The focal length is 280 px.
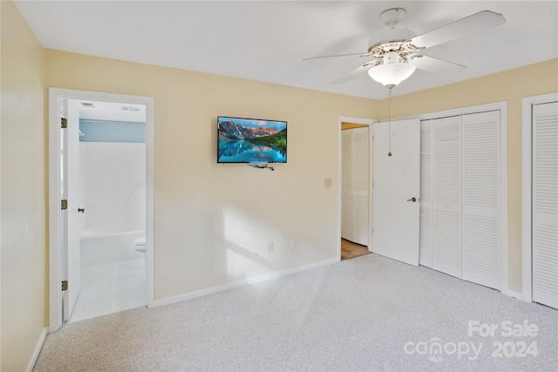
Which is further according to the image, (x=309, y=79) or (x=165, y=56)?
(x=309, y=79)

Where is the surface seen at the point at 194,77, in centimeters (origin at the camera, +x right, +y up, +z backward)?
(-86, 111, -292)

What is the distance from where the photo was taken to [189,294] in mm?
2961

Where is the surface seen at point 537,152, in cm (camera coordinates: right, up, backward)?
(251, 32, -275)

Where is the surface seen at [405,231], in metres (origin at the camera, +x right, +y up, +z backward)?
(1.76, -0.63, -3.94)

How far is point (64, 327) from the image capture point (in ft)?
8.02

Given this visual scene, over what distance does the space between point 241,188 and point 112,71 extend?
1.66 meters

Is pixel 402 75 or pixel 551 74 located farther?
pixel 551 74

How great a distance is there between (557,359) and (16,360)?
3.52m

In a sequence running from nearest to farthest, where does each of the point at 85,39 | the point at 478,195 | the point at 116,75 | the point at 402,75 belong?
1. the point at 402,75
2. the point at 85,39
3. the point at 116,75
4. the point at 478,195

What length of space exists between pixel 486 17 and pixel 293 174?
2489 mm

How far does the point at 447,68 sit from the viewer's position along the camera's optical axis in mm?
2010

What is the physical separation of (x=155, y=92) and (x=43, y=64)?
844mm

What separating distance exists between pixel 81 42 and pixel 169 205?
1.52m

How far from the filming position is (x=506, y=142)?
2.97 metres

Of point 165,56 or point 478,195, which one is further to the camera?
point 478,195

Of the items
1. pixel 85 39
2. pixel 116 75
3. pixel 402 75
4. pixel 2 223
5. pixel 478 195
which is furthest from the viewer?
pixel 478 195

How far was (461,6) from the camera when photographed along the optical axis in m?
1.74

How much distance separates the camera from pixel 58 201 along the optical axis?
241cm

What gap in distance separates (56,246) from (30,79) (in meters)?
1.33

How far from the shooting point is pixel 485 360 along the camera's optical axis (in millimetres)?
2010

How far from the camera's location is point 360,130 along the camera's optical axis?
4.62 meters

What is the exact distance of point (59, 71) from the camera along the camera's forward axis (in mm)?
2377
